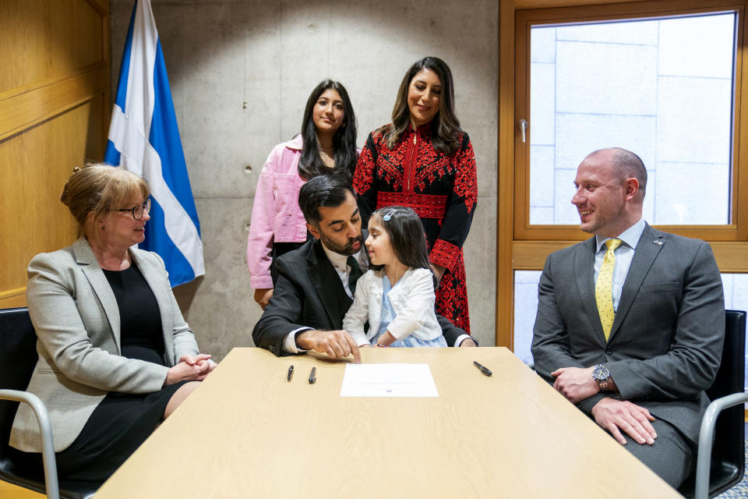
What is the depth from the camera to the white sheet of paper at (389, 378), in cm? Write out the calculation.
Edge pixels: (342, 381), (434, 382)
True size parallel to the image plane ≈ 23.9 cm
Size in the image = sqrt((434 - 342)^2 + (382 - 381)^2) = 92 px
Focal length ≈ 530 px
Depth = focal length * true size / size in the image = 530 * 23.9 / 92 = 137.7 cm
